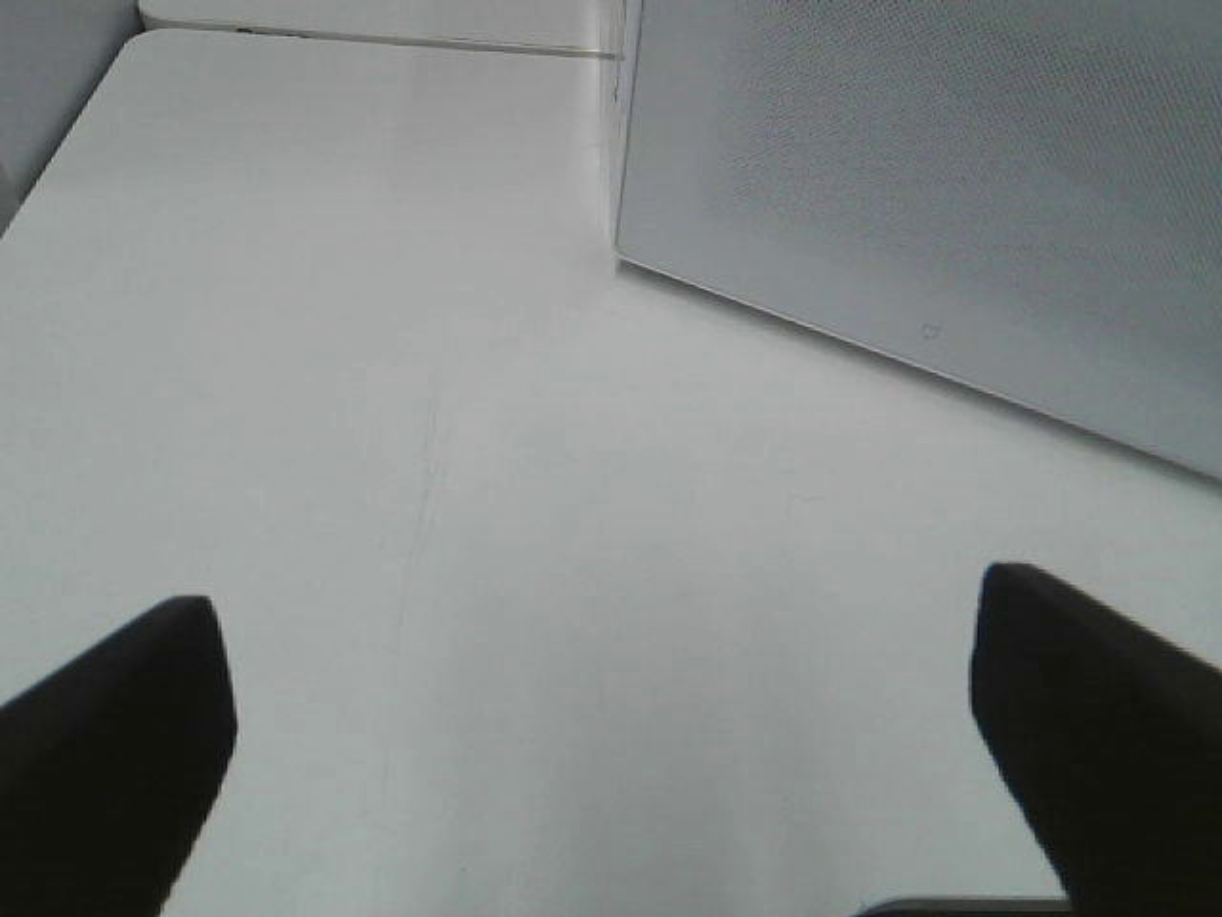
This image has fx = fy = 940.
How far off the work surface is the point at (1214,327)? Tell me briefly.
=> The point at (1214,327) is 0.096 metres above the work surface.
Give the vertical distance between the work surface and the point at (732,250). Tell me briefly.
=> Relative to the work surface, the height of the point at (732,250) is 0.054 metres.
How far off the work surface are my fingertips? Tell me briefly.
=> The fingertips are 0.250 metres off the work surface.
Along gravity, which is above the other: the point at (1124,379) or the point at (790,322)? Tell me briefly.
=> The one that's higher is the point at (1124,379).
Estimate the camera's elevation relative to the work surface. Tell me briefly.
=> The lens's height over the work surface is 0.362 metres.
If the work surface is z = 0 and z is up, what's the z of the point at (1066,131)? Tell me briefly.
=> Relative to the work surface, the height of the point at (1066,131) is 0.165 metres.
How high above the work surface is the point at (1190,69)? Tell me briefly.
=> The point at (1190,69) is 0.200 metres above the work surface.
